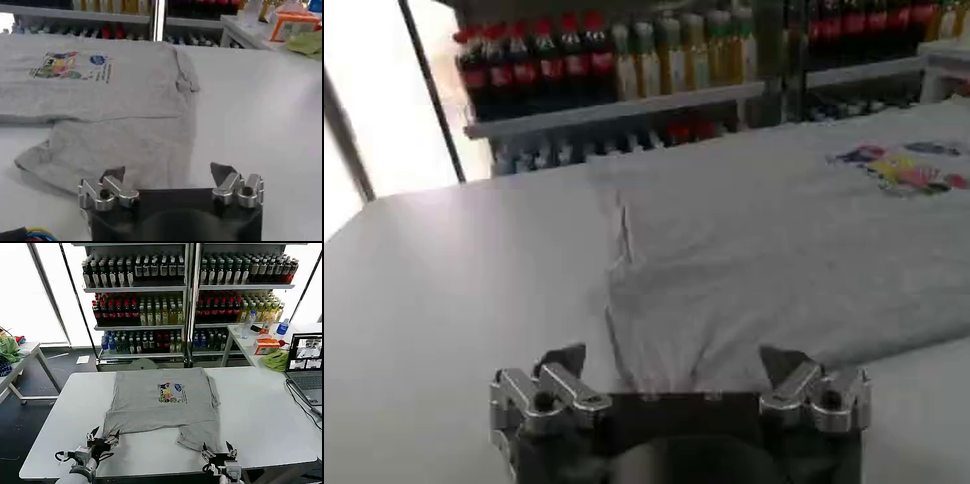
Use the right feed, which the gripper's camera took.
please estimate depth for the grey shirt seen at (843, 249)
31.8 centimeters
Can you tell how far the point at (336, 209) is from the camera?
198.8 centimeters
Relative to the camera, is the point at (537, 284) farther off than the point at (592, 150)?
no
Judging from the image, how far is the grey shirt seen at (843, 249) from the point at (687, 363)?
15.9 centimeters
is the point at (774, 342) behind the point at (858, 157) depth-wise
no
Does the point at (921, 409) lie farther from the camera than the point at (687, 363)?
no
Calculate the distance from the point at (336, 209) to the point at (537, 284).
214.8 centimeters
